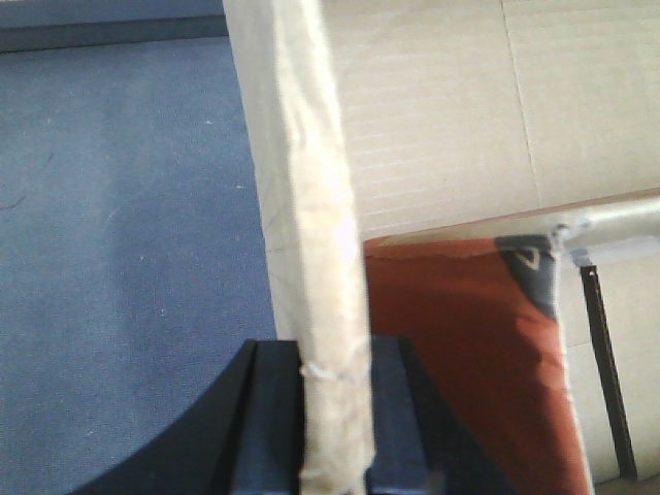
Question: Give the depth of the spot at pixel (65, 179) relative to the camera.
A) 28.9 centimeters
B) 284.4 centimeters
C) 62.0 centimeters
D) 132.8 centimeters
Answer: C

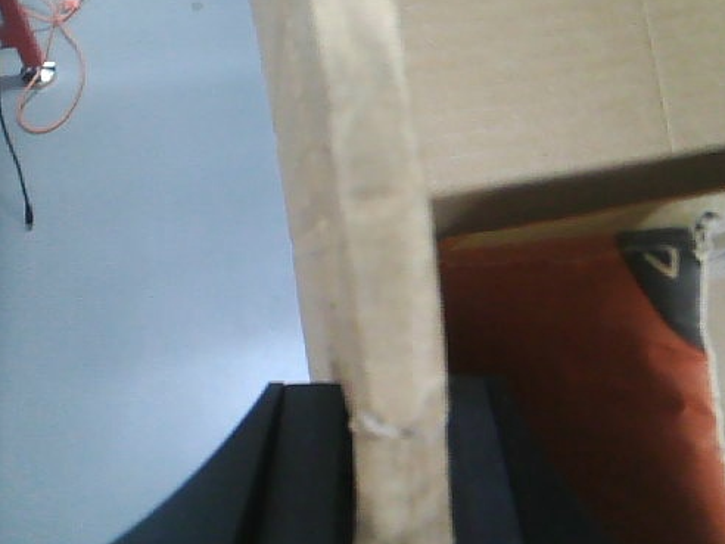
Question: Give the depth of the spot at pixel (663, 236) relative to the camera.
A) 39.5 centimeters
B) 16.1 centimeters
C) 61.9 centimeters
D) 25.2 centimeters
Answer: B

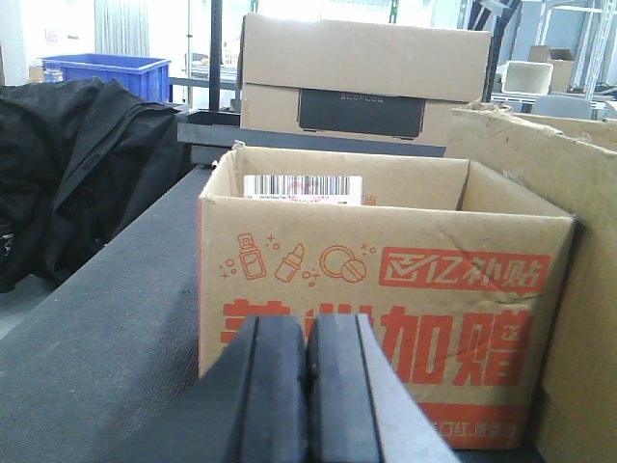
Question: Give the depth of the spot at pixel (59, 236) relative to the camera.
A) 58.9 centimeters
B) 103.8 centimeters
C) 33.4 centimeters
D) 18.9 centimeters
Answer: B

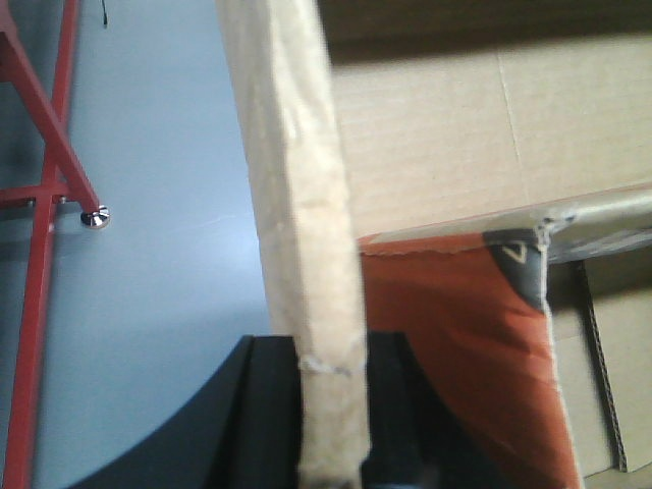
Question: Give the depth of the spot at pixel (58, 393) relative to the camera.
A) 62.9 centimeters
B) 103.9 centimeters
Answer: B

